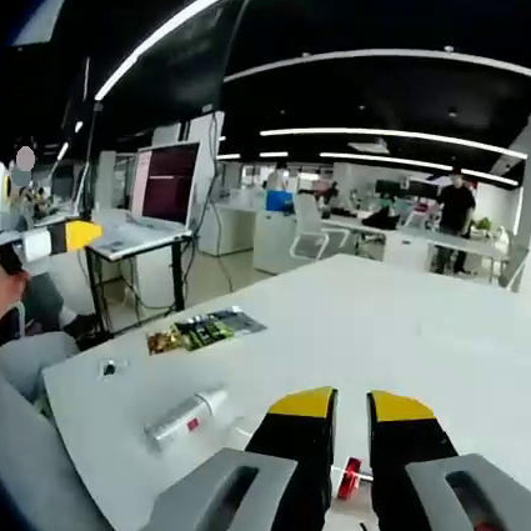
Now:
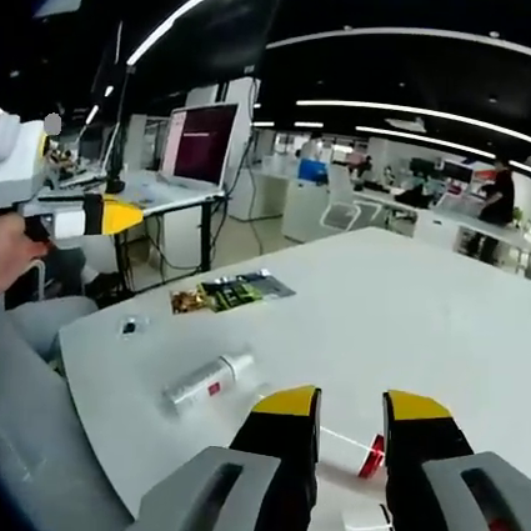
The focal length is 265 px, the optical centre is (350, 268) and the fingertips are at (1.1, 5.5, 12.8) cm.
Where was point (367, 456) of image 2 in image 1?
[342, 478]
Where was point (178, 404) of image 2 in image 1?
[160, 440]
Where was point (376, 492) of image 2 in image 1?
[357, 512]
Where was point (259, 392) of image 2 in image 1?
[235, 425]
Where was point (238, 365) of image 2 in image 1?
[213, 401]
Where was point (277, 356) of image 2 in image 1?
[252, 389]
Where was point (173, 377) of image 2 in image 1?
[153, 415]
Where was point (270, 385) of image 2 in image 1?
[246, 418]
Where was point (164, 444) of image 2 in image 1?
[150, 478]
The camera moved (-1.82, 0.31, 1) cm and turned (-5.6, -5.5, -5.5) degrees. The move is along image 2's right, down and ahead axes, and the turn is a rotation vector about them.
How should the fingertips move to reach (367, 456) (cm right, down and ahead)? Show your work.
In image 1: (342, 478)
Lens distortion: too large to triangulate
Estimated depth ≈ 17.9 cm
Right of the camera ≈ 1.4 cm
Down from the camera ≈ 15.5 cm
From the fingertips = (right, down, depth) − fingertips = (1.4, 15.5, 17.9) − (1.1, 5.5, 12.8) = (0.3, 10.0, 5.1) cm
Would the fingertips close on that exact spot? no
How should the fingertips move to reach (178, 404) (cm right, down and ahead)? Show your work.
In image 1: (160, 440)
Lens distortion: too large to triangulate
Estimated depth ≈ 18.9 cm
Right of the camera ≈ -16.5 cm
Down from the camera ≈ 13.0 cm
From the fingertips = (right, down, depth) − fingertips = (-16.5, 13.0, 18.9) − (1.1, 5.5, 12.8) = (-17.6, 7.5, 6.1) cm
Would the fingertips close on that exact spot? no
